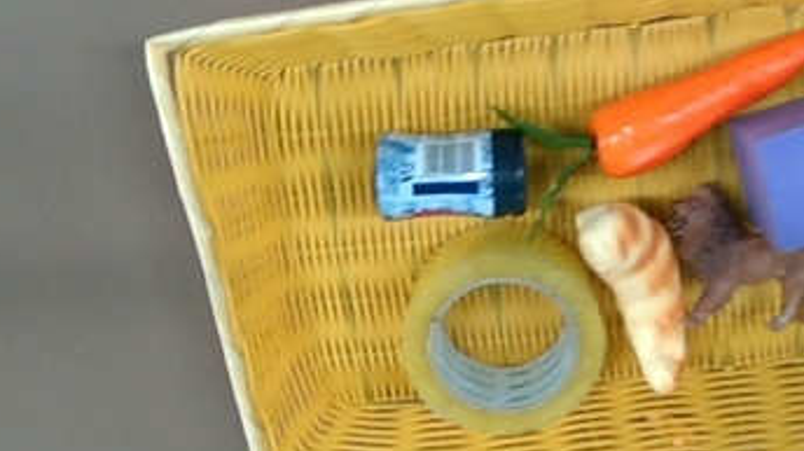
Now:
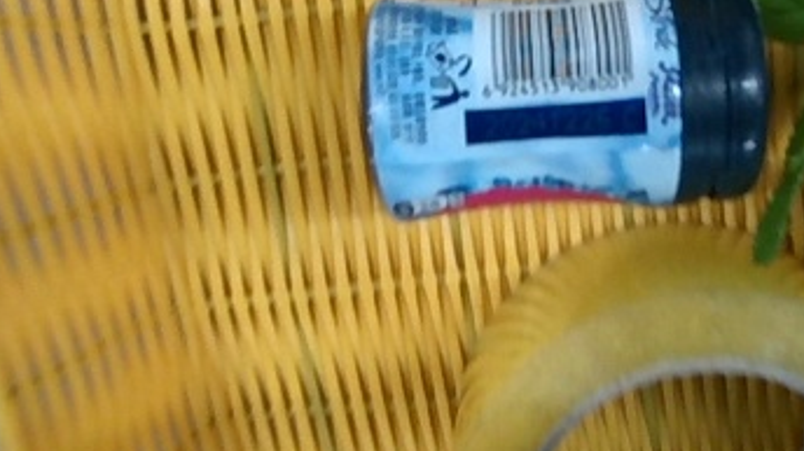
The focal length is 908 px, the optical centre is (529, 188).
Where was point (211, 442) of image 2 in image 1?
[297, 314]
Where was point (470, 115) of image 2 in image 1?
[414, 185]
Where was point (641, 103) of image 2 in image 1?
[477, 183]
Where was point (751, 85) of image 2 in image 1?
[520, 174]
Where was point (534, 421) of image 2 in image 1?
[436, 300]
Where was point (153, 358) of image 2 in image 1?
[276, 275]
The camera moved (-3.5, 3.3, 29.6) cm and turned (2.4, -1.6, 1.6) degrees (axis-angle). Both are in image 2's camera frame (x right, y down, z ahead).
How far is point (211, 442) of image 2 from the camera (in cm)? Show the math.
Same point in image 1: (297, 314)
Lens distortion: small
Corrected for the turn = (297, 314) rotated by (-2.4, 1.6, -1.6) degrees = (326, 358)
Disparity in x = 326 - 211 = 115 px
Pixels from centre = 326 - 529 = -203 px
Depth = (focal length * move right - pixels from centre * move ahead) / disparity = (908 * (-3.5) - (-203) * 29.6) / 115 = (-3178 - (-6008.8)) / 115 = 2830.8 / 115 = 24.6 cm
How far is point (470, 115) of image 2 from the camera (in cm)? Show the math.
Same point in image 1: (414, 185)
Lens distortion: small
Corrected for the turn = (414, 185) rotated by (-2.4, 1.6, -1.6) degrees = (440, 226)
Disparity in y = 226 - 115 = 111 px
Pixels from centre = 226 - 188 = 38 px
Depth = (focal length * move down - pixels from centre * move ahead) / disparity = (908 * 3.3 - 38 * 29.6) / 111 = (2996.4 - 1124.8) / 111 = 1871.6 / 111 = 16.9 cm
